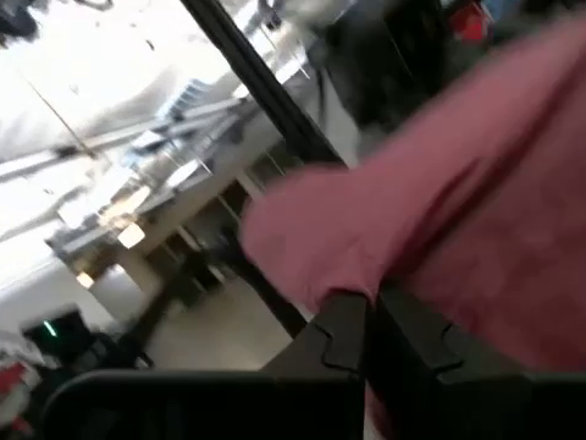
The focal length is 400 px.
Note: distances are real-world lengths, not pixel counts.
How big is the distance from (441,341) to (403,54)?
0.20 meters

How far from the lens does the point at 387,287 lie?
0.09 metres

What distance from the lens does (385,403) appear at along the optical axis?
84mm

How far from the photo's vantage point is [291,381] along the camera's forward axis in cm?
3.5

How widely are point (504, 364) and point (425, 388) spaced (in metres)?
0.01

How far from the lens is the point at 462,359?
5.8cm

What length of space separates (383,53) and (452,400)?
0.22 meters

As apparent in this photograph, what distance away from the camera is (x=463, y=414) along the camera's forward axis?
47 millimetres

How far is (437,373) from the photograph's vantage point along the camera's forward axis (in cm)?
5.6

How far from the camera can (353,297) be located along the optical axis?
0.09 m

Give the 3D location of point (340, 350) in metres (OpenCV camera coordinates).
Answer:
(0.008, 0.021, 0.063)

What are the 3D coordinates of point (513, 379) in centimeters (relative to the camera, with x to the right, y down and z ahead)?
(2.1, 1.5, 3.6)

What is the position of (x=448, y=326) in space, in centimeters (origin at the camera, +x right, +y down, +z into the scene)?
(2.9, 2.0, 7.0)

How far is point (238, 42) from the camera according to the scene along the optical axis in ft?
1.83

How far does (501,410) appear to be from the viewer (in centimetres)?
3.8
